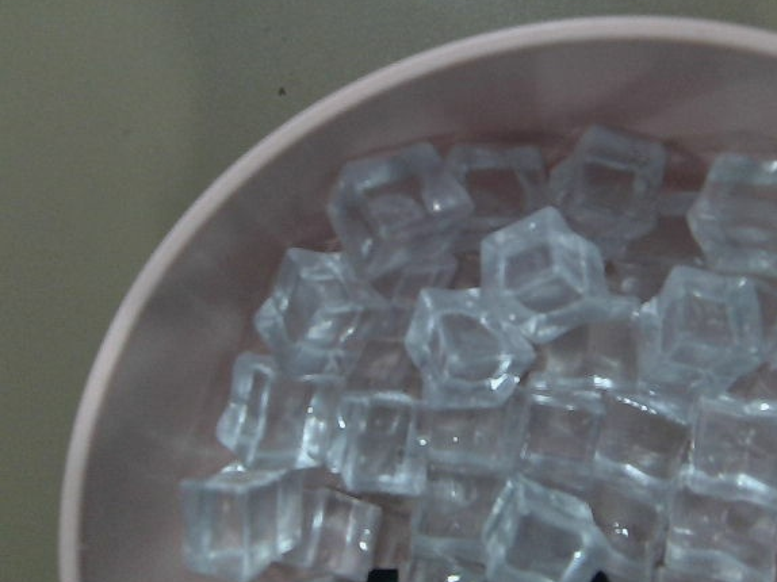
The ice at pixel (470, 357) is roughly 3.0 centimeters across.
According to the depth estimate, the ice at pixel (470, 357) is 15.2 centimeters from the camera.
